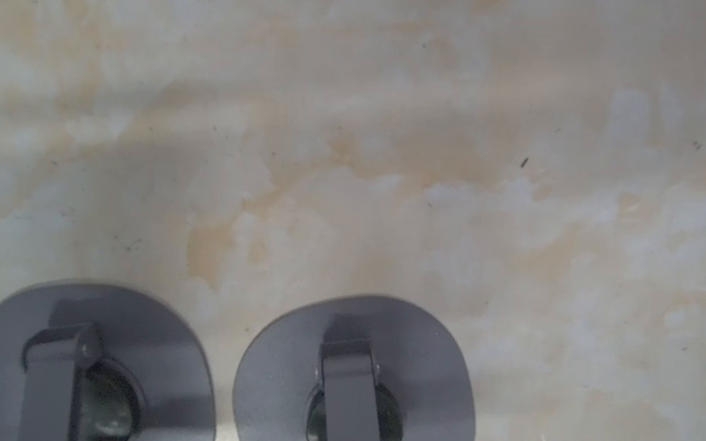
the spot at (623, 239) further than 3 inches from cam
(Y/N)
Y
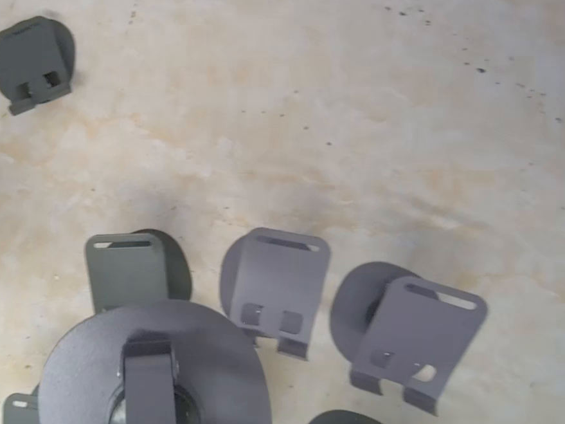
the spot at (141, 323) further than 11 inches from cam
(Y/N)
N
